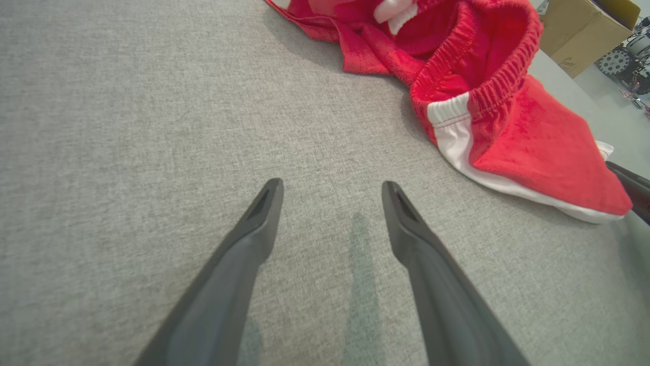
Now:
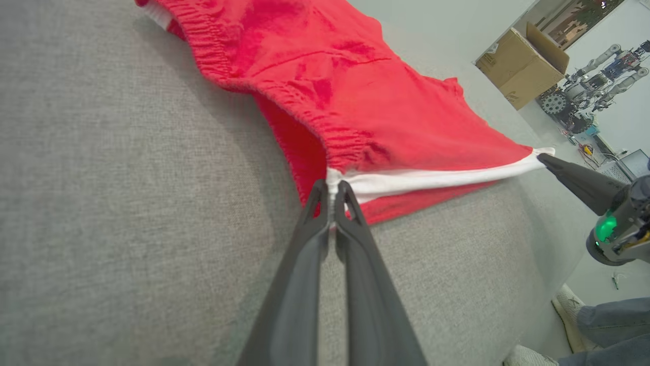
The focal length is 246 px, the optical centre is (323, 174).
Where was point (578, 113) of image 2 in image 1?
[644, 70]
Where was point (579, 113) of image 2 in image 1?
[646, 70]
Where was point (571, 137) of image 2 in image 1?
[635, 100]
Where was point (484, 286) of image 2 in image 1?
out of view
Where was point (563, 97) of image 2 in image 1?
[626, 54]
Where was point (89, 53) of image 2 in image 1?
out of view
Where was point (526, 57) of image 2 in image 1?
[585, 16]
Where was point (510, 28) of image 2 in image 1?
out of view
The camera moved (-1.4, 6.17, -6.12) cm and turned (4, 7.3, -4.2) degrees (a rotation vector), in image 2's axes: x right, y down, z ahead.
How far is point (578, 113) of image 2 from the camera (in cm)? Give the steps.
In image 1: (644, 70)
Lens distortion: too large to triangulate
Estimated depth ≈ 207.0 cm
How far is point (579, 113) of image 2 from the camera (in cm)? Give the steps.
In image 1: (646, 70)
Lens distortion: too large to triangulate
Estimated depth ≈ 207.4 cm
